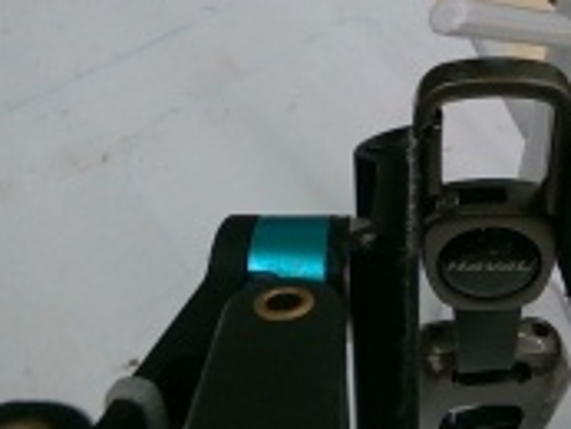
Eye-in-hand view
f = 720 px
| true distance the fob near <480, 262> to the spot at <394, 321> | 2 centimeters. |
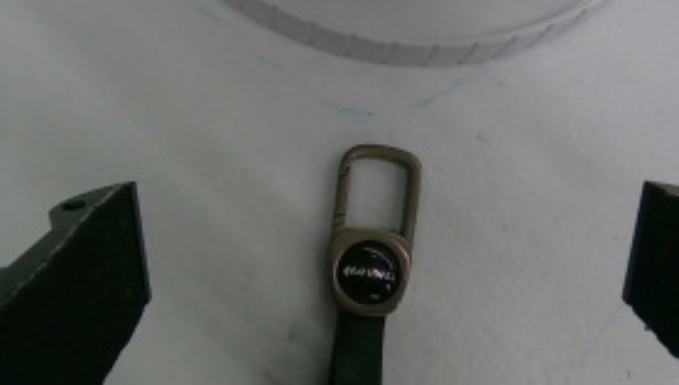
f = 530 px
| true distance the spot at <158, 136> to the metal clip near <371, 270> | 6 centimeters. |
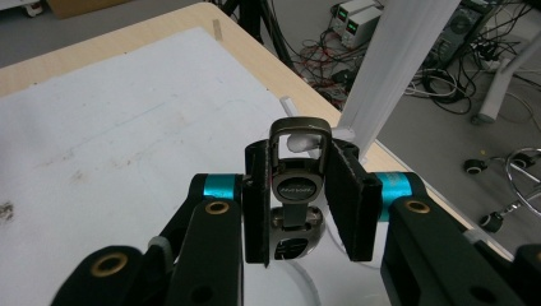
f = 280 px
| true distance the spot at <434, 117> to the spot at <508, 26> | 96 centimeters. |
